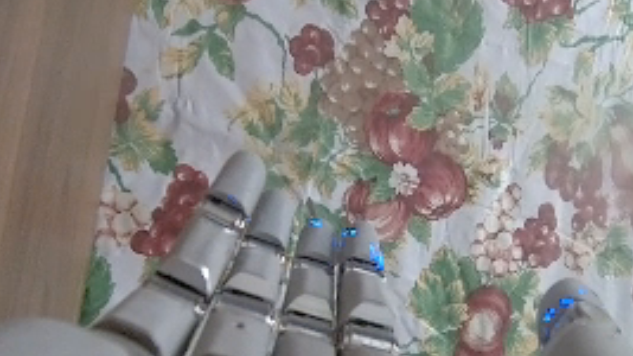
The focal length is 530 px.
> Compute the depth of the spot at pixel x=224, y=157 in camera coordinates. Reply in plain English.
515 millimetres, roughly.
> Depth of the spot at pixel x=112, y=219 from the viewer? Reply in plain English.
I'd say 501 millimetres.
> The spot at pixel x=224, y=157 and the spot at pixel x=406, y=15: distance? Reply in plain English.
218 millimetres
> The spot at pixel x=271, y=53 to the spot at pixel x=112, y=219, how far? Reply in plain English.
Just about 201 millimetres.
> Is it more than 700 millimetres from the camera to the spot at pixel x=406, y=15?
No
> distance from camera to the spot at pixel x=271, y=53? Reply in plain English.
I'd estimate 527 millimetres.
